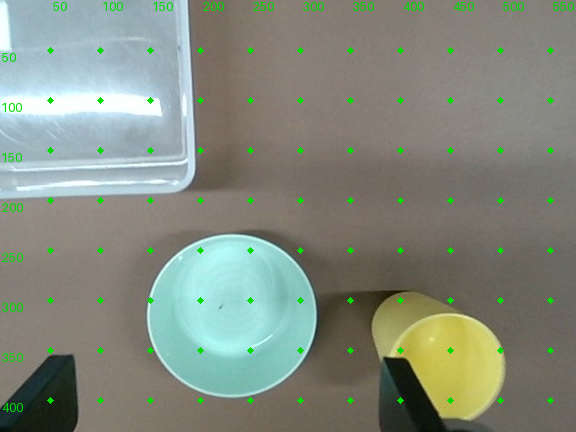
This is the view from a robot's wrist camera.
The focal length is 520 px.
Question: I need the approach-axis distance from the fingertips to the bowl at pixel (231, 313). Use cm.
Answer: 23.7

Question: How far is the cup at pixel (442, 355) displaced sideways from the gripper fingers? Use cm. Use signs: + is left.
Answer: -14.8

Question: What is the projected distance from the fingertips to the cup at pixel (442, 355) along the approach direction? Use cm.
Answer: 22.1

